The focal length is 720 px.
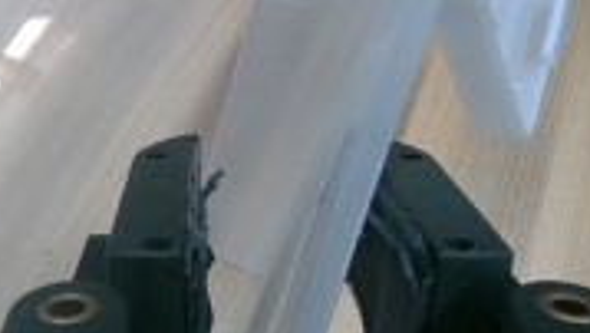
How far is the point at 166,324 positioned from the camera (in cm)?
8.0

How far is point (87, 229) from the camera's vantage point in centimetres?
17.6

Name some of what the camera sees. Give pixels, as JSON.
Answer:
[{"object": "tray", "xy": [301, 291]}]

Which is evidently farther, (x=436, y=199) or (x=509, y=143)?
(x=509, y=143)

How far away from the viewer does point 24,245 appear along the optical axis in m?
0.171

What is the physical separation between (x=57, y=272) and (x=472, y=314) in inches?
4.61

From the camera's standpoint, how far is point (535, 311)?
7.6 centimetres

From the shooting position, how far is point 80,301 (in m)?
0.074

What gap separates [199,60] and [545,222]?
110mm

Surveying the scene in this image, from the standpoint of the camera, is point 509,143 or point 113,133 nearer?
point 113,133

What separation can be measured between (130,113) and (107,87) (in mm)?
11

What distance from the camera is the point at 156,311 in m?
0.080

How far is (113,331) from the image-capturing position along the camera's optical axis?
70mm

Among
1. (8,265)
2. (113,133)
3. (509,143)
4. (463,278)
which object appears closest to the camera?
(463,278)

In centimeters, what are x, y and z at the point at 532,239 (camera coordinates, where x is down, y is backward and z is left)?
(2.1, -20.7, -6.6)

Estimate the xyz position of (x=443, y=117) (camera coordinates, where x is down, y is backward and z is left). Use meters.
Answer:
(-0.015, -0.222, -0.044)

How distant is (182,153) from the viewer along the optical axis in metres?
0.107

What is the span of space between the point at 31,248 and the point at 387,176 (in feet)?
0.351
